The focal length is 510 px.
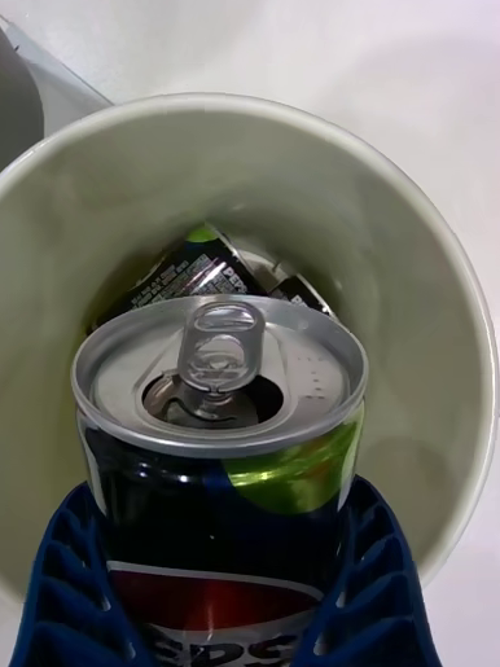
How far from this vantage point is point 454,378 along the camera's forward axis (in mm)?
205

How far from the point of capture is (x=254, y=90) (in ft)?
1.282

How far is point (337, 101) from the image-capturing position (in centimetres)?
39.2

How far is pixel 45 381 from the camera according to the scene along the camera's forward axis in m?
0.268

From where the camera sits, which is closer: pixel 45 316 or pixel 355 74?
pixel 45 316

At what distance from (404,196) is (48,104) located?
32.9cm

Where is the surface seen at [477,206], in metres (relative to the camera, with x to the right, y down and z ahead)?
(0.174, -0.098, 0.397)

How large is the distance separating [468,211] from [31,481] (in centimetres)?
35.4

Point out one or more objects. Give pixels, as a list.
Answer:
- can (223, 469)

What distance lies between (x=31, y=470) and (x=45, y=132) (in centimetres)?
28.3

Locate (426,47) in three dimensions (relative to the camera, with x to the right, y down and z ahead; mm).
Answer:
(137, -223, 393)

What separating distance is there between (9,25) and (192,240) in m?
0.261

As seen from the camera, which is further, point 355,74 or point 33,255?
point 355,74

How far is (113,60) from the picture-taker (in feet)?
1.271

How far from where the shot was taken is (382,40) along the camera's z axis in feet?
1.287

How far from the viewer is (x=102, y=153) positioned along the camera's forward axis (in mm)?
194

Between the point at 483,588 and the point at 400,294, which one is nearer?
the point at 400,294

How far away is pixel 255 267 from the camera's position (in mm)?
335
